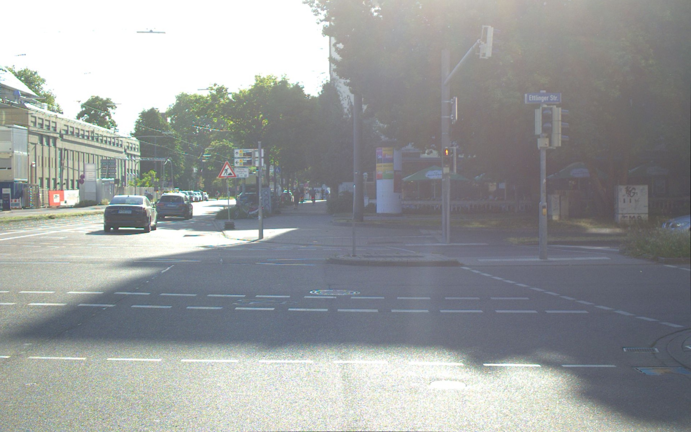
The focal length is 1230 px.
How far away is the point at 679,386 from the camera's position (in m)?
10.5

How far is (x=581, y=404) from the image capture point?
947 cm

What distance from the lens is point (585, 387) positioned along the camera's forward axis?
33.8ft

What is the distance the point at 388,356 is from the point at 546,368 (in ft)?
5.08

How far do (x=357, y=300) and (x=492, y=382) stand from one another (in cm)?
752

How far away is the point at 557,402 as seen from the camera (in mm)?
9609

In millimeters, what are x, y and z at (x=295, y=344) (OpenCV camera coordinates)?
(-494, 1376, 12841)

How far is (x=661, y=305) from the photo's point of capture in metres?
17.3

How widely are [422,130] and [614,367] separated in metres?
34.3

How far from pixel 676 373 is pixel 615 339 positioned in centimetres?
246

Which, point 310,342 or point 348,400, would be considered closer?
point 348,400

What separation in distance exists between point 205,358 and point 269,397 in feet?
7.79

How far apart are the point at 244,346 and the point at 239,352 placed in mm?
766

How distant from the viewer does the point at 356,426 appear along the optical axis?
8391 mm

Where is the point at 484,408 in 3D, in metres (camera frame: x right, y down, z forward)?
(1.06, 1.47, 9.27)

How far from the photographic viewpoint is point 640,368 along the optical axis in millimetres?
11519

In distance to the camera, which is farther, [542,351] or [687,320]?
[687,320]

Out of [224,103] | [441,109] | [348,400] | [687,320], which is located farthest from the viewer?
[224,103]

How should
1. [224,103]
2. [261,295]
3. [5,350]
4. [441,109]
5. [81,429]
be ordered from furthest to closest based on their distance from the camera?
1. [224,103]
2. [441,109]
3. [261,295]
4. [5,350]
5. [81,429]

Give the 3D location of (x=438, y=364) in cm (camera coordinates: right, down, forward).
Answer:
(89, 142, 1150)

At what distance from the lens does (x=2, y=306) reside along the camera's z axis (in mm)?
16264

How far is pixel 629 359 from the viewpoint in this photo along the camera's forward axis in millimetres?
12057

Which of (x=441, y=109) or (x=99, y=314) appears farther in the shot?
(x=441, y=109)
